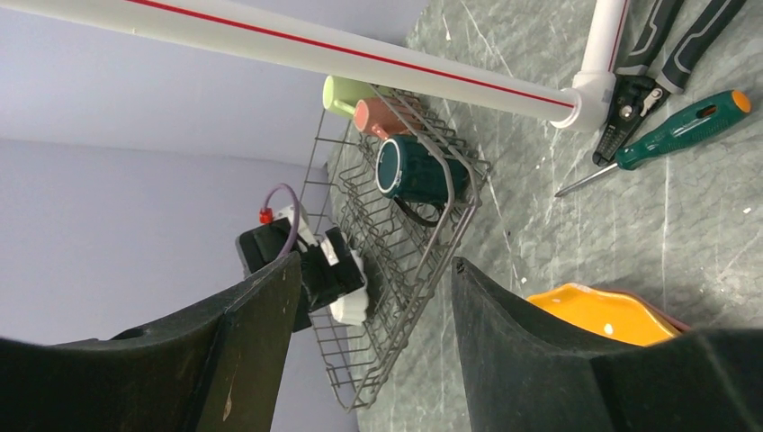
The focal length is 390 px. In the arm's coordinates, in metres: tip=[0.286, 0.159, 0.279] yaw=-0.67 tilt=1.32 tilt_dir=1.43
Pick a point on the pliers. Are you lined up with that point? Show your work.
Pliers: pixel (642, 92)
Spot straight below the gripper: (725, 261)
Gap right in the picture ≈ -0.039 m
Gap up in the picture ≈ 0.136 m
Picture right, in the arm's axes = (cos(yaw), sin(yaw)) = (cos(-0.67), sin(-0.67)) = (0.784, -0.621)
Picture up, in the arm's axes = (-sin(yaw), cos(yaw)) = (0.621, 0.784)
Move = gap right × picture right + gap up × picture up = -0.039 × (0.784, -0.621) + 0.136 × (0.621, 0.784) = (0.054, 0.131) m
Target = tip + move = (0.286, 0.159) + (0.054, 0.131) = (0.340, 0.290) m
Length of the move = √(0.054² + 0.131²) = 0.142 m
Lined up (within 0.02 m)? 0.142 ≥ 0.02, so no
